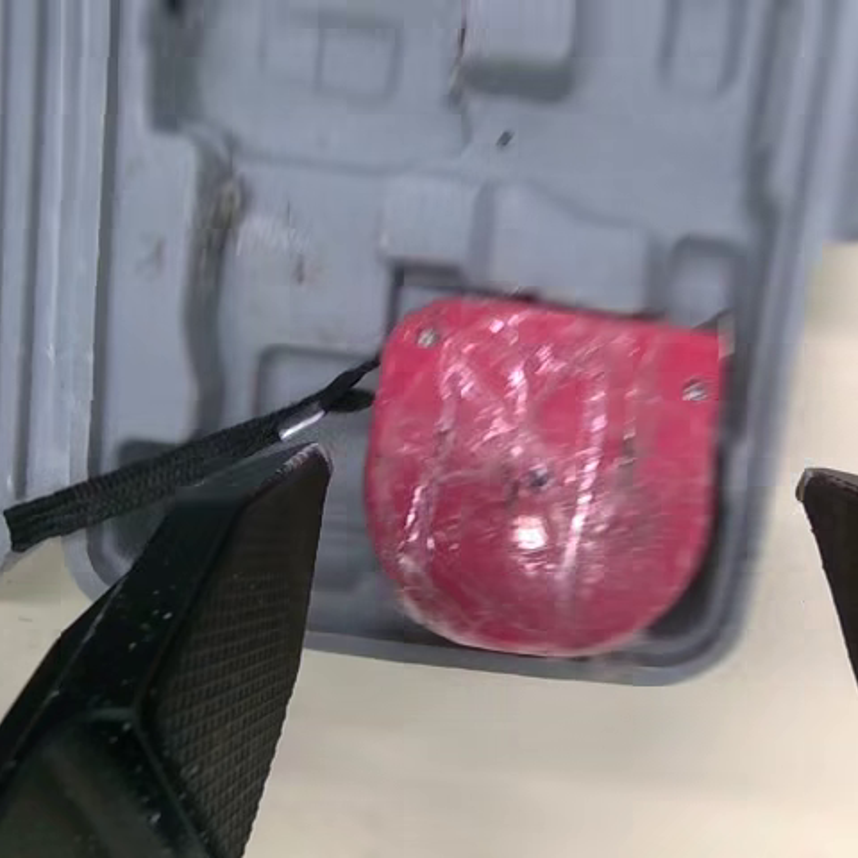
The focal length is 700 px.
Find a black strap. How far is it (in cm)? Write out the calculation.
Position in the image: (147, 481)
Opposite edges: (10, 535), (358, 392)
Apparent span = sqrt((358 - 10)**2 + (535 - 392)**2) = 376 px
Real span ~ 6.2 cm
Distance = focal length * real span / apparent span = 700 * 6.2 / 376 = 11.5 cm
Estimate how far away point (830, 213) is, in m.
0.113
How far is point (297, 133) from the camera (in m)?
0.124
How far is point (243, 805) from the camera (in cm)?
7.0
